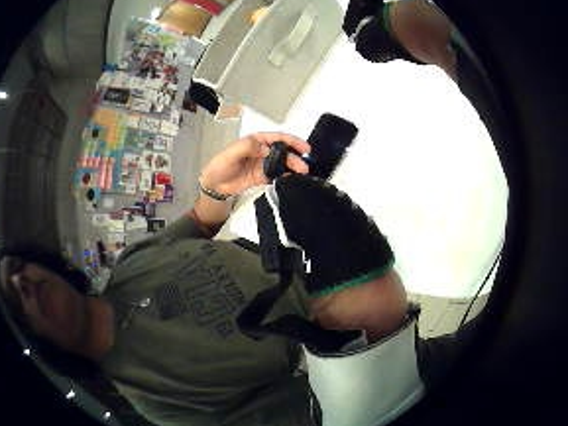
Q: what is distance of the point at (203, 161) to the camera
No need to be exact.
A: The distance from the camera to the point at (203, 161) is 2.3 m.
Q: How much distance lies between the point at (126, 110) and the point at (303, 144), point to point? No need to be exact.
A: As the crow flies, the point at (126, 110) to the point at (303, 144) is 2.9 m.
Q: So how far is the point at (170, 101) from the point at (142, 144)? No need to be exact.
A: The real-world distance between the point at (170, 101) and the point at (142, 144) is approximately 1.0 m.
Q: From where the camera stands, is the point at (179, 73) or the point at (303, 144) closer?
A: Between the point at (179, 73) and the point at (303, 144), the one closer to the camera is the point at (303, 144).
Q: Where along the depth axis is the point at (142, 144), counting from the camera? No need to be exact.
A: The depth of the point at (142, 144) is 1.5 m.
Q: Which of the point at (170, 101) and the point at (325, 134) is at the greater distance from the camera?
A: Seen from the camera, of the point at (170, 101) and the point at (325, 134) the further one is the point at (170, 101).
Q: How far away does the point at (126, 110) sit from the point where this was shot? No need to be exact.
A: The distance from the camera to the point at (126, 110) is 1.1 m.
